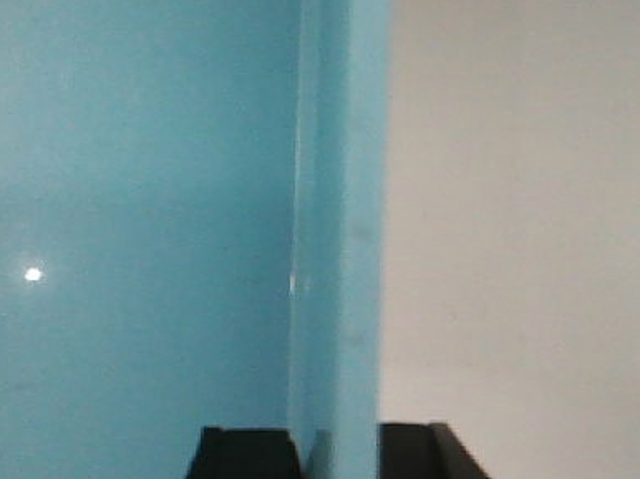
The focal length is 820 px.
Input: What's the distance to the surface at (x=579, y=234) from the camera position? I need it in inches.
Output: 10.3 inches.
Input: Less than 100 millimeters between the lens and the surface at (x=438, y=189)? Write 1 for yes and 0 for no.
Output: 0
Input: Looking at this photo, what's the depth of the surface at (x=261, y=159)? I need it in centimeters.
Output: 17.0 centimeters.
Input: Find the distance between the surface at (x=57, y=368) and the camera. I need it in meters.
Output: 0.165 meters.
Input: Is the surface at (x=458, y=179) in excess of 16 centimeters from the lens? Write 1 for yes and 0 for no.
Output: 1
